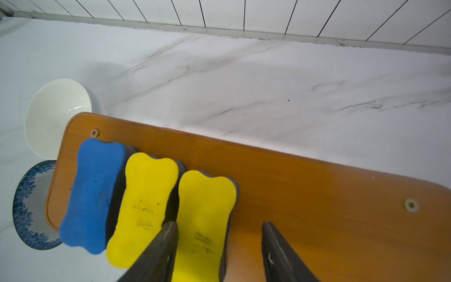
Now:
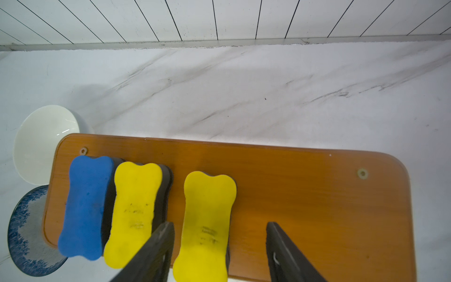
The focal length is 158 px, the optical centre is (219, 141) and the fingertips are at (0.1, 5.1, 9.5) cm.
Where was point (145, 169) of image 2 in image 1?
[160, 164]
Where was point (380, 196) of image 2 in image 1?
[429, 236]
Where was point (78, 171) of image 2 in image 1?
[88, 154]
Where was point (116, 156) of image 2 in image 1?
[129, 143]
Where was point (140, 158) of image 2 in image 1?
[154, 150]
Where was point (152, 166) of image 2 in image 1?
[169, 161]
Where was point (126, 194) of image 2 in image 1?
[137, 189]
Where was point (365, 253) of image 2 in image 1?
out of view
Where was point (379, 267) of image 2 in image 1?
out of view
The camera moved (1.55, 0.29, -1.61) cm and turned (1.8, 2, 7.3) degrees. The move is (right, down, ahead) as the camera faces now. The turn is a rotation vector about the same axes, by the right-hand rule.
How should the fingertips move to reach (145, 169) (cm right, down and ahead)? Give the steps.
Match in image 1: (160, 164)
Lens distortion: small
Without the rotation = (160, 164) rotated by (-1.8, -2, -7.3) degrees = (157, 177)
Disparity in x = 157 - 145 = 12 px
Pixels from centre = 157 - 219 = -62 px
Depth = (focal length × move right - pixels from centre × move ahead) / disparity = (158 × 1.55 - (-62) × (-1.61)) / 12 = (244.9 - 99.82) / 12 = 145.08 / 12 = 12.1 cm
Right of the camera = (x - centre x) × depth / focal length = (145 - 219) × 12.1 / 158 = -5.7 cm
Down from the camera = (y - centre y) × depth / focal length = (169 - 141) × 12.1 / 158 = 2.1 cm
From the fingertips = (right, down, depth) - fingertips = (-5.7, 2.1, 12.1) - (0.1, 5.1, 9.5) = (-5.8, -3.0, 2.6) cm
Between the fingers? no
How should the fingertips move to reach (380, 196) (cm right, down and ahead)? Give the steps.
Match in image 1: (429, 236)
Lens distortion: small
Without the rotation = (429, 236) rotated by (-1.8, -2, -7.3) degrees = (428, 212)
Disparity in x = 428 - 380 = 48 px
Pixels from centre = 428 - 219 = 209 px
Depth = (focal length × move right - pixels from centre × move ahead) / disparity = (158 × 1.55 - 209 × (-1.61)) / 48 = (244.9 - (-336.49)) / 48 = 581.39 / 48 = 12.1 cm
Right of the camera ≈ 12.4 cm
Down from the camera ≈ 4.0 cm
From the fingertips = (right, down, depth) - fingertips = (12.4, 4.0, 12.1) - (0.1, 5.1, 9.5) = (12.3, -1.1, 2.6) cm
Between the fingers? no
